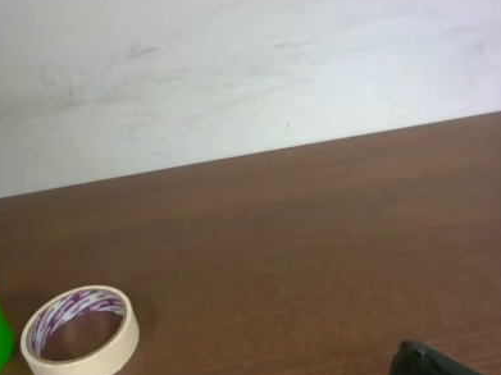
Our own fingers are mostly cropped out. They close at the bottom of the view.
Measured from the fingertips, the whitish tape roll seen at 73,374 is 23.4cm away.
